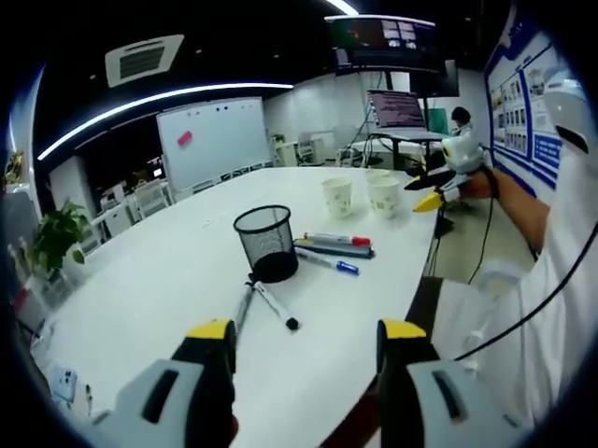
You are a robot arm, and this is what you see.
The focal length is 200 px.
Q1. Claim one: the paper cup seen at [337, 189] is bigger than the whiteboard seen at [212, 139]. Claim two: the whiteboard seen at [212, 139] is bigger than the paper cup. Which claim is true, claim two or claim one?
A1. claim two

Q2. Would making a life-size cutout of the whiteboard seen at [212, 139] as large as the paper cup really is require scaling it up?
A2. no

